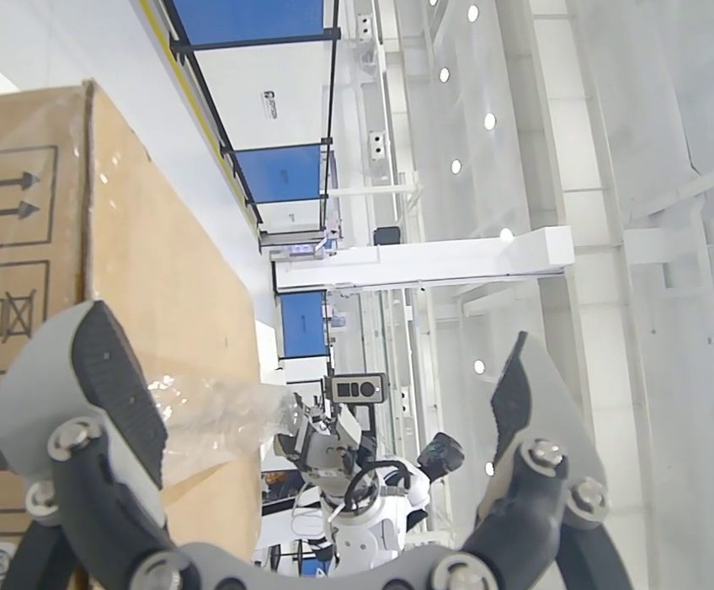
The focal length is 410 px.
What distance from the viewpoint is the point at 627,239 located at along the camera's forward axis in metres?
4.657

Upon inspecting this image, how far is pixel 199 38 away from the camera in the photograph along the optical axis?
2.575 meters

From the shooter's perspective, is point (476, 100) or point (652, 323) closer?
point (652, 323)

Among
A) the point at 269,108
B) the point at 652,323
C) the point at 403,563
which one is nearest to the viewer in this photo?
the point at 403,563

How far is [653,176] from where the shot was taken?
14.779ft

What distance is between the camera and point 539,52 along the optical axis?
206.11 inches

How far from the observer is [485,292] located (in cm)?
688.7

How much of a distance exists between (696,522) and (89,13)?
5991mm

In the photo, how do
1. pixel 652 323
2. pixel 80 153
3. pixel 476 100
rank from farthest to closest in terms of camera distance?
1. pixel 476 100
2. pixel 652 323
3. pixel 80 153

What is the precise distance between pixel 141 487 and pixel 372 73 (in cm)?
780.1

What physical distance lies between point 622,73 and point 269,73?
4144mm

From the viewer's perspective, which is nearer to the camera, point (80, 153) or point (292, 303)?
point (80, 153)

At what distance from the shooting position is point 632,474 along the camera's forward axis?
4.582 m

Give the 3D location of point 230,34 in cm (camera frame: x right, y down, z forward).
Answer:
(-81.9, -169.6, 256.8)

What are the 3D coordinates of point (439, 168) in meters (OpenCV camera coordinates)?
(1.447, -2.250, 7.430)

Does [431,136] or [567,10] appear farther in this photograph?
[431,136]

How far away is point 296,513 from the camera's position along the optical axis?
72.12 inches

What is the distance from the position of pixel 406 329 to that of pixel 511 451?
24.255ft

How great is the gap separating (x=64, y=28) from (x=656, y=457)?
5.892 m

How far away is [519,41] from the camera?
5.719 metres

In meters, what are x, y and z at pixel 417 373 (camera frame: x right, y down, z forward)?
(1.079, 1.408, 7.293)

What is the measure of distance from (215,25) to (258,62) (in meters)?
0.396

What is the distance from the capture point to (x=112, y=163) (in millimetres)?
129
